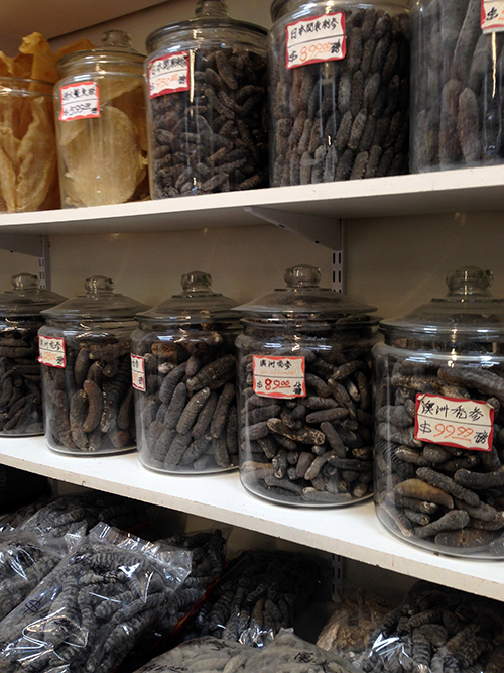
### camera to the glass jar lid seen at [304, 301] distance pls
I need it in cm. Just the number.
111.5

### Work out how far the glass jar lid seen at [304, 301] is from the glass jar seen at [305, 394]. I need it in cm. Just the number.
13.1

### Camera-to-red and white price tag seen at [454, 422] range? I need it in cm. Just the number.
92.6

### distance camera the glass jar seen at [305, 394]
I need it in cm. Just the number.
105.6

